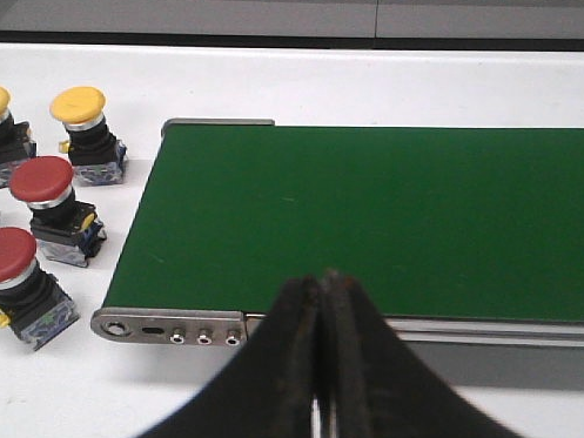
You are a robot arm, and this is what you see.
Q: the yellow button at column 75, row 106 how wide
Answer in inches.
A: 1.4 in
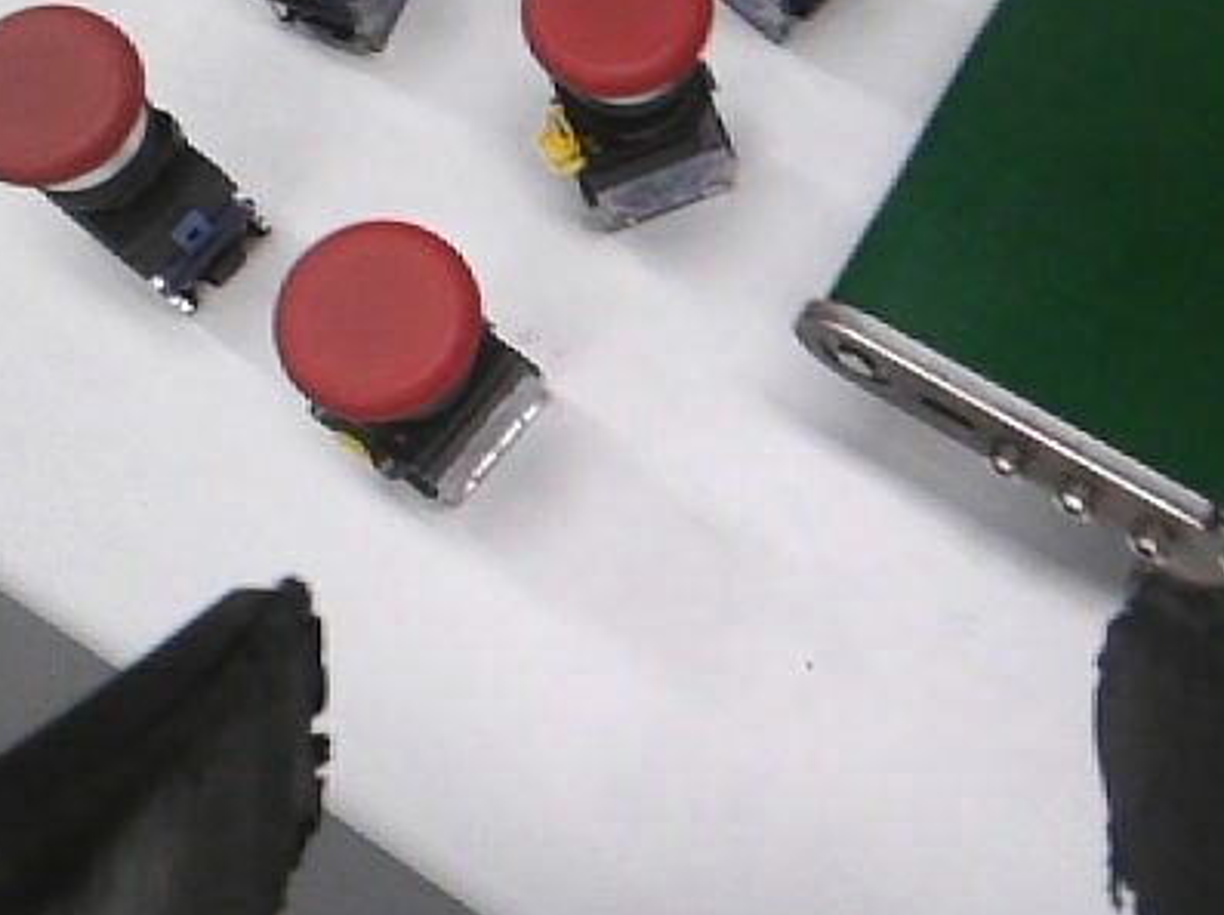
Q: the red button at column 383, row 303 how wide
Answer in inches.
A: 1.5 in
